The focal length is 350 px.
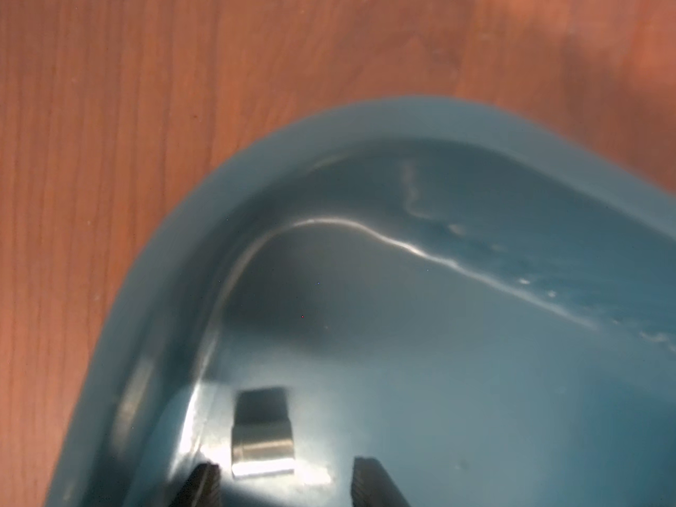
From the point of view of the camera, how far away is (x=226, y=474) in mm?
121

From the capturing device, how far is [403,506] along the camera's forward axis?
75 mm

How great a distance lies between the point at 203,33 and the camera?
4.11 inches

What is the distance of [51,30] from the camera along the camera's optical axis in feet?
0.310

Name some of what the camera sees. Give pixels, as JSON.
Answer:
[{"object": "storage box", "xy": [612, 232]}]

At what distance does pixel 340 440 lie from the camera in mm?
131

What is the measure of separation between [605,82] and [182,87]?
0.471 ft

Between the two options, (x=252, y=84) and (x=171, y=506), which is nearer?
(x=171, y=506)

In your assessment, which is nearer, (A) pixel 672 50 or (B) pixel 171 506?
(B) pixel 171 506

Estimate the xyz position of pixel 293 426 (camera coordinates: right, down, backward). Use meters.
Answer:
(-0.017, 0.059, -0.125)

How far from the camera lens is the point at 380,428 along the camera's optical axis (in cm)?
13.4

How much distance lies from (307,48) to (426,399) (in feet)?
0.401

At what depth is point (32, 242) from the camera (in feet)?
0.327

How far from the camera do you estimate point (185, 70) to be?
10.4cm

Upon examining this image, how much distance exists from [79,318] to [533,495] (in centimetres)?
18.7

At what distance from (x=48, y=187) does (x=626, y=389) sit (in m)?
0.225

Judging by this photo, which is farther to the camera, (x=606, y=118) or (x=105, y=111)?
(x=606, y=118)

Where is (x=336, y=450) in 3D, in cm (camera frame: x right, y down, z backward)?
(-0.1, 6.9, -13.1)
